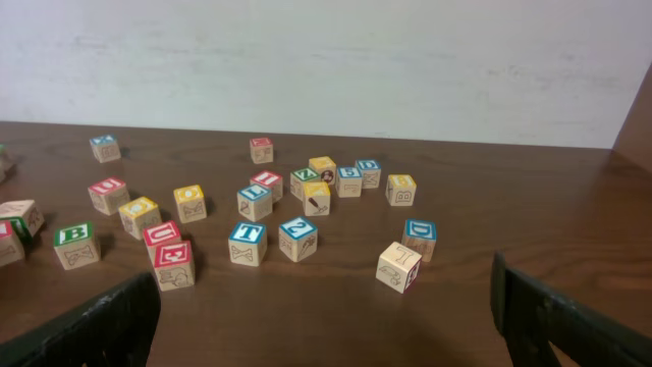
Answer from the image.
In the camera view, does sliding the pale block at pixel (399, 261) away from the plain-sided block at pixel (248, 239) mean moving it right or left?
=> right
Would a gripper entering from the left border of the photo reach the green-edged block at pixel (77, 232) sooner than one entering from the right border?
=> yes
After turning the printed photo 180 degrees, which side of the pale block at pixel (399, 261) is the green-edged block at pixel (77, 232) on, left or right?
=> right
